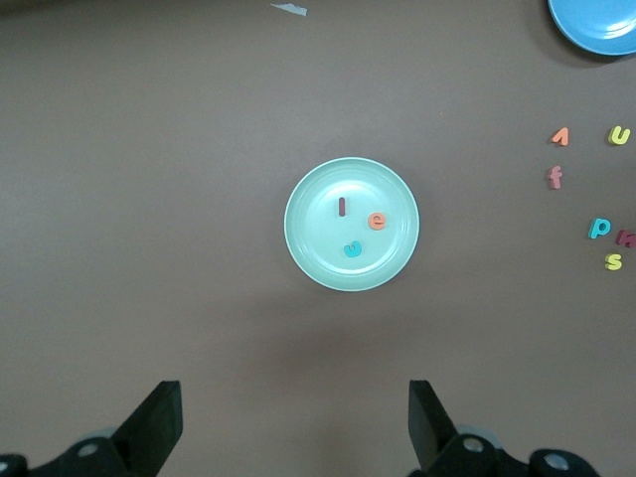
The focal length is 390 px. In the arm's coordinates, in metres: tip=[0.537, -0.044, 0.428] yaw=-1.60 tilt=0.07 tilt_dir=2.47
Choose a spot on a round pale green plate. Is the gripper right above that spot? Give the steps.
Round pale green plate: pixel (321, 236)
Going straight down, the gripper lands at: (326, 242)
Gap right in the picture ≈ -0.007 m
Gap up in the picture ≈ 0.011 m
Picture right, in the arm's axes = (cos(yaw), sin(yaw)) = (cos(-1.60), sin(-1.60)) = (-0.029, -1.000)
Picture up, in the arm's axes = (-sin(yaw), cos(yaw)) = (1.000, -0.029)
Move = gap right × picture right + gap up × picture up = -0.007 × (-0.029, -1.000) + 0.011 × (1.000, -0.029) = (0.011, 0.007) m
Goal = tip + move = (0.537, -0.044) + (0.011, 0.007) = (0.548, -0.037) m
Distance to move = √(0.011² + 0.007²) = 0.013 m
Lined up (within 0.02 m)? 0.013 < 0.02, so yes
